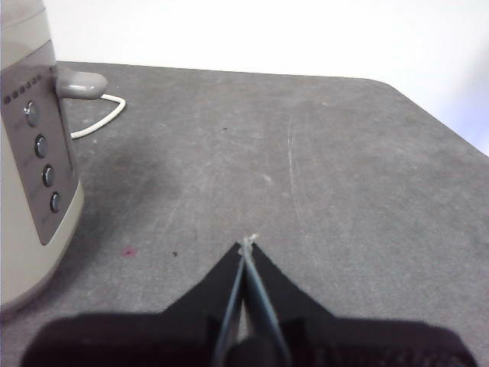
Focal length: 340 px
Query: Left or right: which way must the jaws travel to line up with the lever at <80, 85>?
Result: I'd say left.
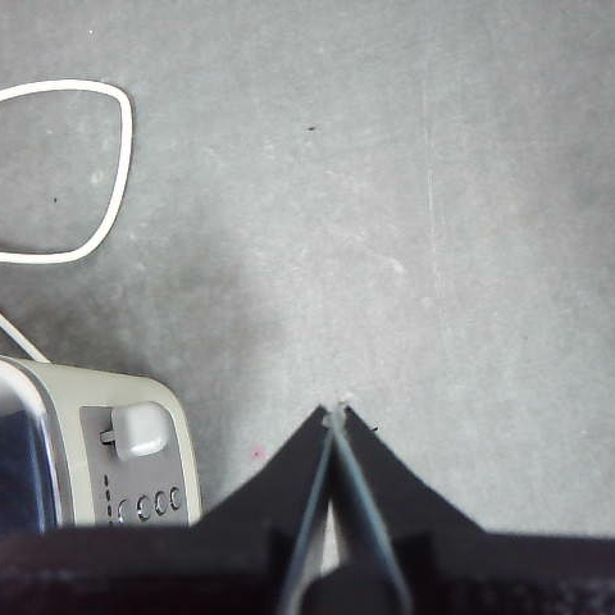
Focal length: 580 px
Query: Left or right: which way must the jaws travel to line up with the white lever knob at <139, 432>?
Result: I'd say left.
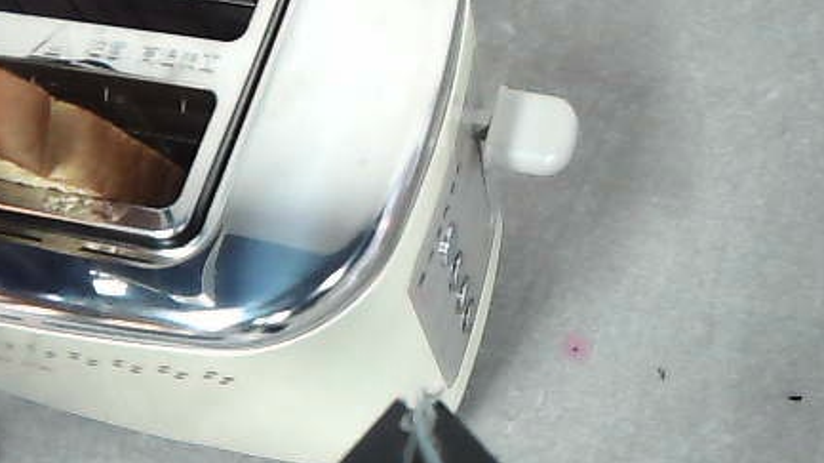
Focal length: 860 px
Query: Left or right: which way must the jaws travel to line up with the cream lever knob at <531, 130>?
Result: I'd say right.
